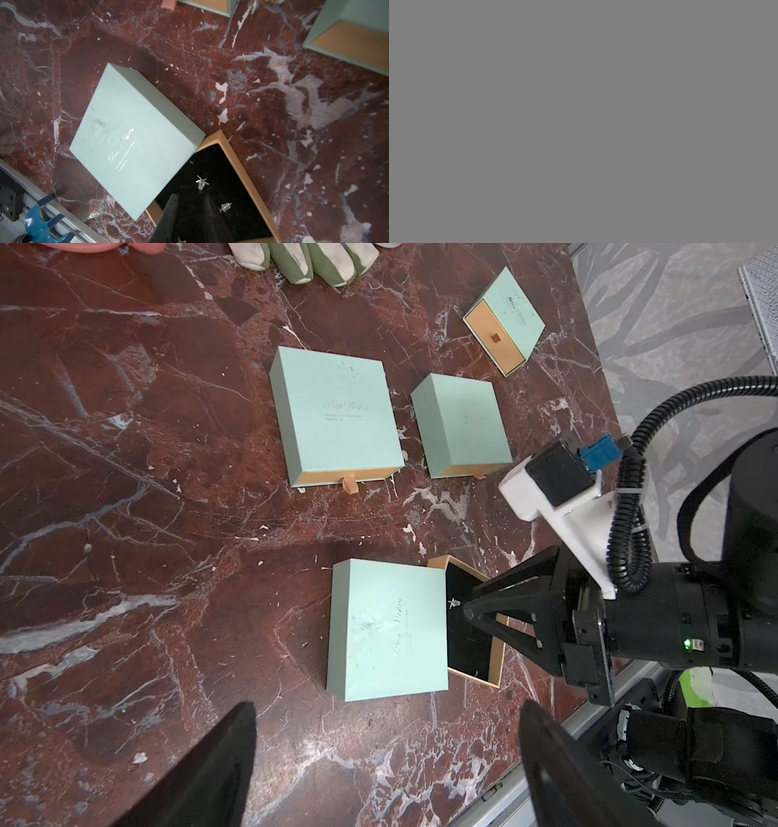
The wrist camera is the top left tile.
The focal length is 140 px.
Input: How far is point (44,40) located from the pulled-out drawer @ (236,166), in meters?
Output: 0.257 meters or so.
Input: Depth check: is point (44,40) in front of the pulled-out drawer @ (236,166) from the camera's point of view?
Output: No.
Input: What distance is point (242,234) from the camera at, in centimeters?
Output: About 11.3 centimeters from the camera.
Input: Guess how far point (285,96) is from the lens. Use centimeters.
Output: The depth is 10.6 centimeters.
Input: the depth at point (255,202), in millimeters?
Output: Looks like 99 millimeters.
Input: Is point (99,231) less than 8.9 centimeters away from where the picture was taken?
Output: No.
